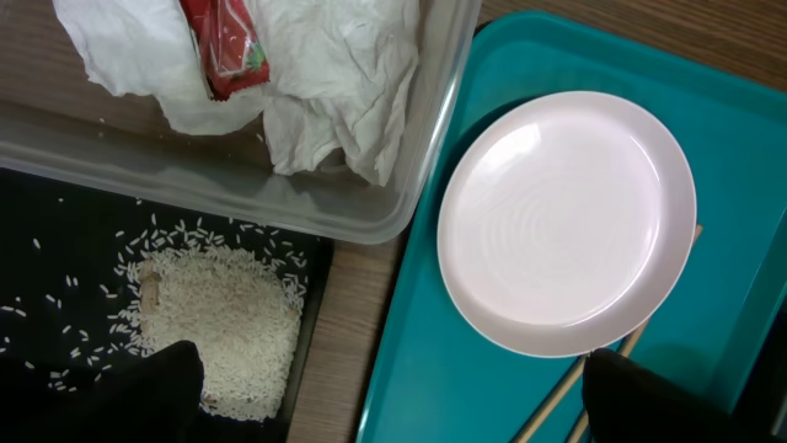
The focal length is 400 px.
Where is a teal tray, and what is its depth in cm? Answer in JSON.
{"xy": [458, 391], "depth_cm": 31.3}
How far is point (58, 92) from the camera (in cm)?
24.2
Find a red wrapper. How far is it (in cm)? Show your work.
Position in the image: (236, 68)
Edges: (199, 51), (255, 33)
Size in the image = sqrt((255 - 199)^2 + (51 - 33)^2) = 59 px
True size: about 3.2 cm
Distance = focal length * true size / size in the image = 400 * 3.2 / 59 = 21.7 cm
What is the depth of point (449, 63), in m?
0.172
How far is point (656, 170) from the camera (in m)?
0.288
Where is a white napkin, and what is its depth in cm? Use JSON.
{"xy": [340, 48], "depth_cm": 22.6}
